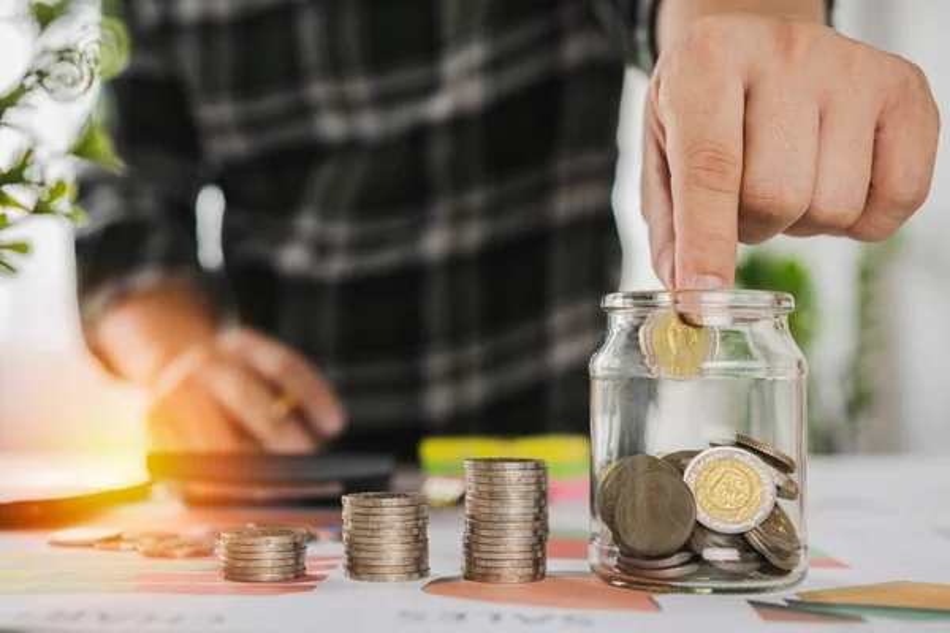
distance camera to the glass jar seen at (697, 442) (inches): 19
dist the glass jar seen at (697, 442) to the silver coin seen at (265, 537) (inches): 5
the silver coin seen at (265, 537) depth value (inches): 17
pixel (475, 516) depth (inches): 18
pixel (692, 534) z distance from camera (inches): 17
